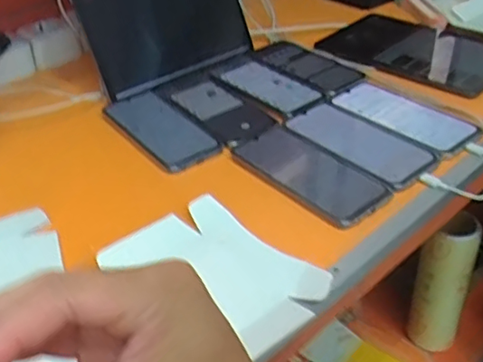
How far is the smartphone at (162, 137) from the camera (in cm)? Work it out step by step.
Opposite edges: (104, 110), (220, 150)
True size parallel to the image plane: about 14.9 cm
Apparent size = sqrt((220 - 104)^2 + (150 - 110)^2) = 123 px
Focal length: about 570 px
Depth = focal length * true size / apparent size = 570 * 14.9 / 123 = 69.0 cm
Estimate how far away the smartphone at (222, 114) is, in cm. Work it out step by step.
Opposite edges: (155, 91), (275, 123)
True size parallel to the image plane: about 15.8 cm
Apparent size = sqrt((275 - 155)^2 + (123 - 91)^2) = 124 px
Depth = focal length * true size / apparent size = 570 * 15.8 / 124 = 72.6 cm
